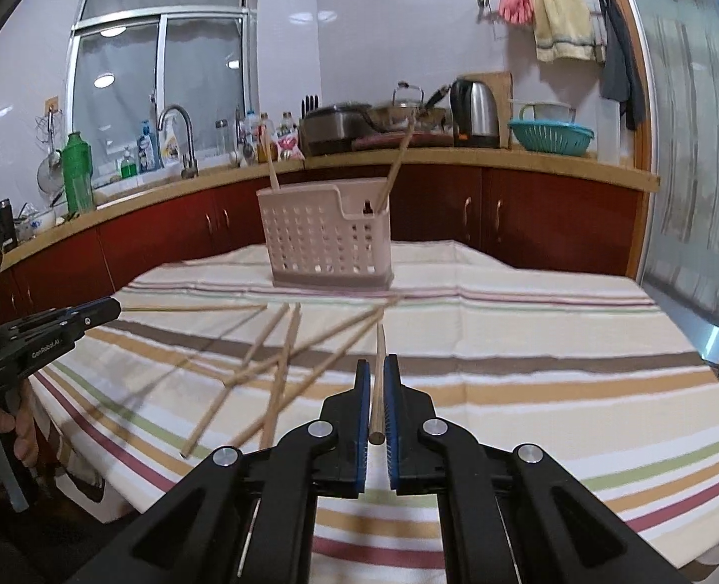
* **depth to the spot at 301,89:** 1567mm
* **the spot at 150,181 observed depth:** 1147mm
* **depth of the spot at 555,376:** 229mm
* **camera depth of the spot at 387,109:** 968mm
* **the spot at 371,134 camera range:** 1191mm
